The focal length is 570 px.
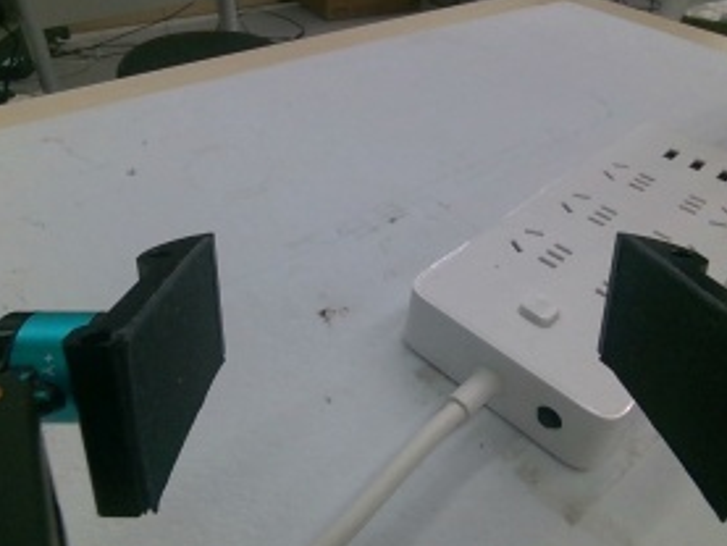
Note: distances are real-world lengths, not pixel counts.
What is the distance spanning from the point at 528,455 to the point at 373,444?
54mm

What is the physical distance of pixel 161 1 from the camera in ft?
5.488

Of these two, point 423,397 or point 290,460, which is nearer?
point 290,460

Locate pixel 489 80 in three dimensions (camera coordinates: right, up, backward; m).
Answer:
(0.098, 0.150, -0.440)

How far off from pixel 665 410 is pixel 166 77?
1.367 feet

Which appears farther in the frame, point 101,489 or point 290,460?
point 290,460

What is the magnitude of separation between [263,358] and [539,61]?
0.379 meters

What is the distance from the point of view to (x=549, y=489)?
189mm

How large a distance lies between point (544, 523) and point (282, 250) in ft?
0.531

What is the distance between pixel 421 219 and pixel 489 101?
0.529 ft

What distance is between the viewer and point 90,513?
17.5cm

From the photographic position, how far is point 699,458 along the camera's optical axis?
83 millimetres

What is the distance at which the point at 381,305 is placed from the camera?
0.249m

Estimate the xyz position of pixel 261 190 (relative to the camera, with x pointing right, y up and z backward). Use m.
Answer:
(-0.056, 0.045, -0.312)

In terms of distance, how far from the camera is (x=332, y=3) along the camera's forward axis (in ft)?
7.953

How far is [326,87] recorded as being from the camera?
0.415 m

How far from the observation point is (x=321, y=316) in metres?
0.243

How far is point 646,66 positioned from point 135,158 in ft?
1.368

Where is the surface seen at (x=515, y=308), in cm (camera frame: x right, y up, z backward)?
(5.6, -1.3, -20.9)

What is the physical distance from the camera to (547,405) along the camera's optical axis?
0.189m

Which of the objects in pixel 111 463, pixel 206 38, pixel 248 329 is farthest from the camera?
pixel 206 38

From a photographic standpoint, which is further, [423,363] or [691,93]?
[691,93]

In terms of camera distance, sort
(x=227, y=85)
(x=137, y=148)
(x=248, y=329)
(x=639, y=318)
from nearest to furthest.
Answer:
(x=639, y=318) < (x=248, y=329) < (x=137, y=148) < (x=227, y=85)
